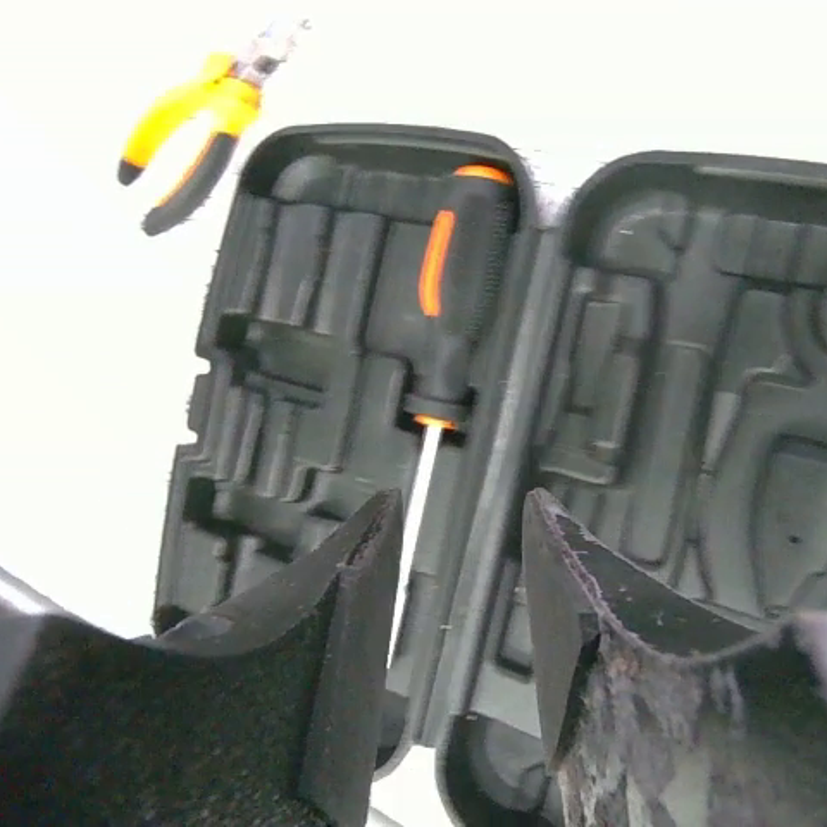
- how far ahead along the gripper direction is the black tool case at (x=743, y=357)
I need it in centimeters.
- Ignoring sideways offset, the black tool case at (x=743, y=357) is ahead of the fingertips along the gripper's axis by 8.3 centimeters.
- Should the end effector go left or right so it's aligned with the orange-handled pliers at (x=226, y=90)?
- Relative to my fingers, the orange-handled pliers at (x=226, y=90) is on my left.
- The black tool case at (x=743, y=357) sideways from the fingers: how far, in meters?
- The off-center distance of the black tool case at (x=743, y=357) from the gripper centerline is 0.096 meters to the right.
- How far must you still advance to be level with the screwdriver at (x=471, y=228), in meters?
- The fingertips would draw level with the screwdriver at (x=471, y=228) after a forward move of 0.129 meters.
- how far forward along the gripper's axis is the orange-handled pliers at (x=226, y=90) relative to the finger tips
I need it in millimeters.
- Measured along the approach axis, the fingertips are short of the orange-handled pliers at (x=226, y=90) by 242 millimeters.
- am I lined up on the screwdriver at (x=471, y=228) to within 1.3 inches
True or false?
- true
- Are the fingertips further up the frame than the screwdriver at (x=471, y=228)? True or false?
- False.
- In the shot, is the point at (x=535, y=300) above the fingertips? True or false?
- True.
